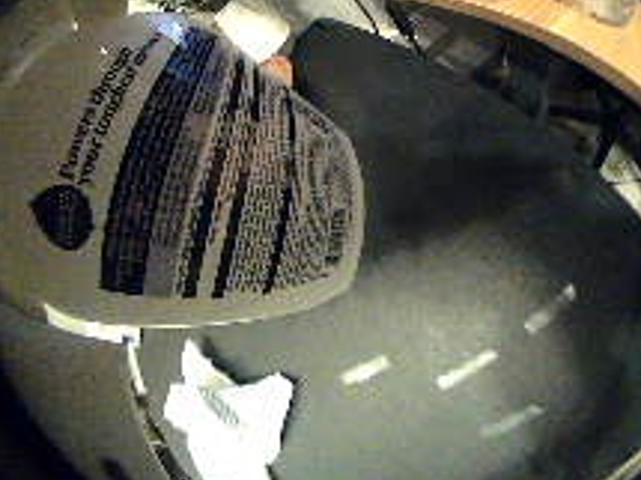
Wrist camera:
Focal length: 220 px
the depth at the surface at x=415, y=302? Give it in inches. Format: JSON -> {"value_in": 6.6}
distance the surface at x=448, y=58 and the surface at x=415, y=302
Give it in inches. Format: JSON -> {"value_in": 36.3}
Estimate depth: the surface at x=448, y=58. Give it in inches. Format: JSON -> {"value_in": 22.4}
